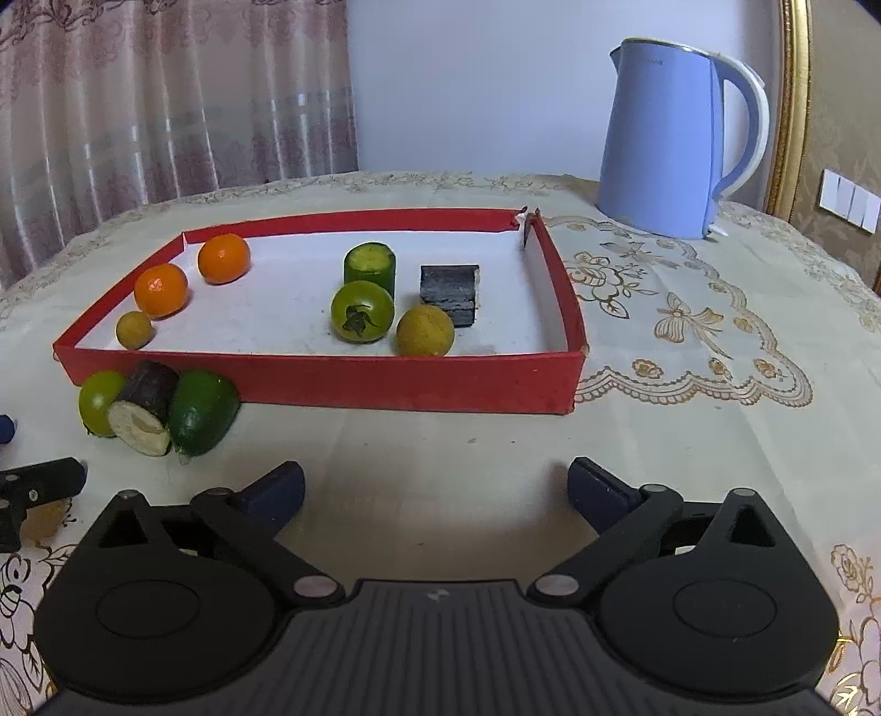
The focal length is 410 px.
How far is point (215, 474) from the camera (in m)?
0.155
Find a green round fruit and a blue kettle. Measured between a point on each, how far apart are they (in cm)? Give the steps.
Green round fruit: at (362, 307), depth ≈ 20.9 cm
Blue kettle: at (662, 182), depth ≈ 36.9 cm
Offset in the image plane ≈ 32.9 cm
Depth offset = 36.9 - 20.9 = 16.0 cm
Total distance = sqrt(offset in the image plane^2 + depth offset^2) = sqrt(32.9^2 + 16.0^2) = 36.6 cm
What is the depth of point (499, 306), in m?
0.255
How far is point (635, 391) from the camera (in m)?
0.194
